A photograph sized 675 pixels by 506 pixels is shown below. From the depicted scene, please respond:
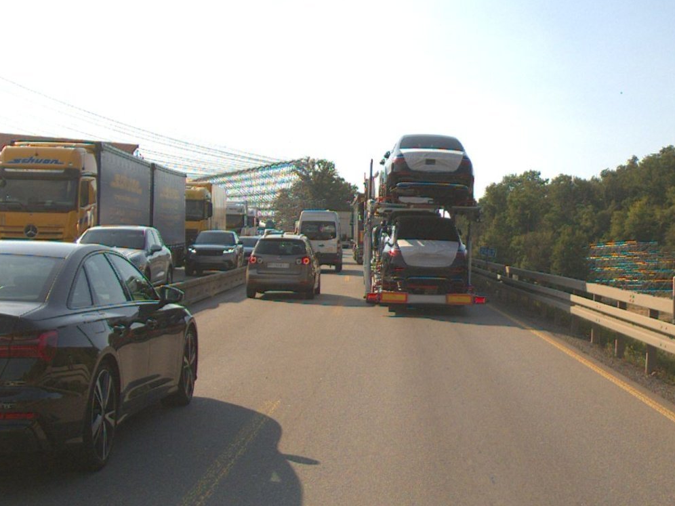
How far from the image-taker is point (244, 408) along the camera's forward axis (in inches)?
396

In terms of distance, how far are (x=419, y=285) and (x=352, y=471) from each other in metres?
17.0

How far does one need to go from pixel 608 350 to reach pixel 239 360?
582cm

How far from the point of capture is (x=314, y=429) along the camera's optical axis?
8.88 metres

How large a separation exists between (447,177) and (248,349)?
8.72 meters

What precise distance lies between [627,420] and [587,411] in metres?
0.52

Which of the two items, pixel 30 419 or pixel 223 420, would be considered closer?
pixel 30 419

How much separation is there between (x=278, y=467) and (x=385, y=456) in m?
0.80

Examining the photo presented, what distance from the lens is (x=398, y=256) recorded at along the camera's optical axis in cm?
2260

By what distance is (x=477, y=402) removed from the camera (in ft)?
34.1

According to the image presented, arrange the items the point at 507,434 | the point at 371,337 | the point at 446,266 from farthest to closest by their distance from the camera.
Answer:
1. the point at 446,266
2. the point at 371,337
3. the point at 507,434

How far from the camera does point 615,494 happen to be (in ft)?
21.5

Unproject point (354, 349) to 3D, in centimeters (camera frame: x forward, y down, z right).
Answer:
(1529, 129, 23)

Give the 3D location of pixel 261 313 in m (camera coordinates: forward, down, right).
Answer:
(21.98, 1.15, -1.49)

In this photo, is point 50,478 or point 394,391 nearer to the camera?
point 50,478

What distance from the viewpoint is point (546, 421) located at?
9.28m

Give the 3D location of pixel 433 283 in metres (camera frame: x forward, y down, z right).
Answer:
(24.00, 0.64, 2.11)

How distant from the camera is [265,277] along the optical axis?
27124 mm

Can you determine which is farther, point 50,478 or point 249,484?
point 249,484

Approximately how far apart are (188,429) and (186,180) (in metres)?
40.3

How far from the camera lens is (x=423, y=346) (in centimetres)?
1590

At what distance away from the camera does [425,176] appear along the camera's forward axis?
22277mm

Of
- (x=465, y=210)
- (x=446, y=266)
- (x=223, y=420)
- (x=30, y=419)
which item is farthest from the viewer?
(x=465, y=210)
